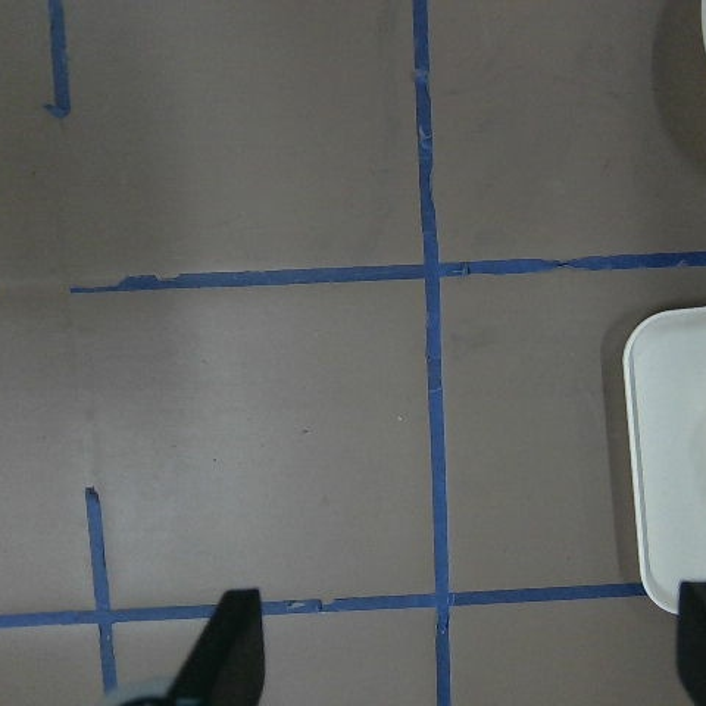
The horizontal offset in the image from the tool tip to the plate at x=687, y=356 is eighteen centimetres right.
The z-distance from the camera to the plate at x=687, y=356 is forty-eight centimetres.
